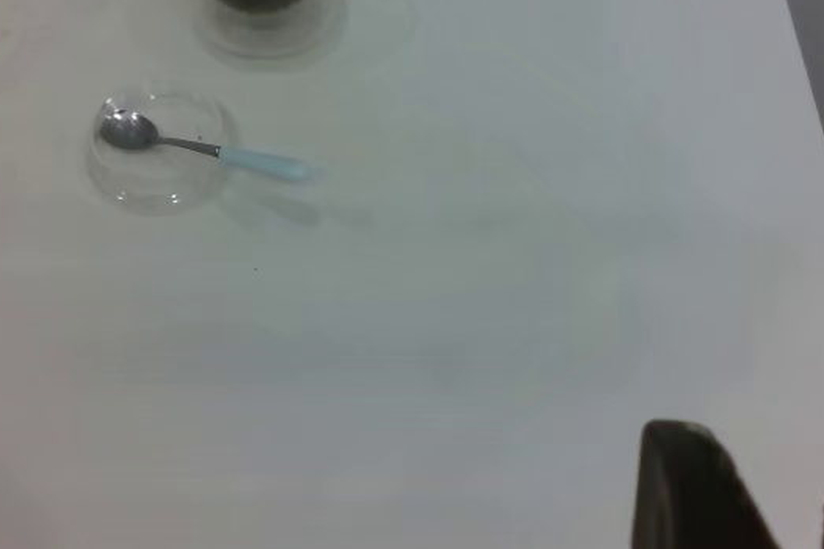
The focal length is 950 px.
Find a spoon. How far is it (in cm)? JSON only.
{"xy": [126, 130], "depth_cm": 56.4}
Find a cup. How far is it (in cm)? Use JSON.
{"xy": [274, 13], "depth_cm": 58.5}
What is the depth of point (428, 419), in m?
0.483
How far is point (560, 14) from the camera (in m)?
0.630
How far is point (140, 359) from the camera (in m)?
0.497
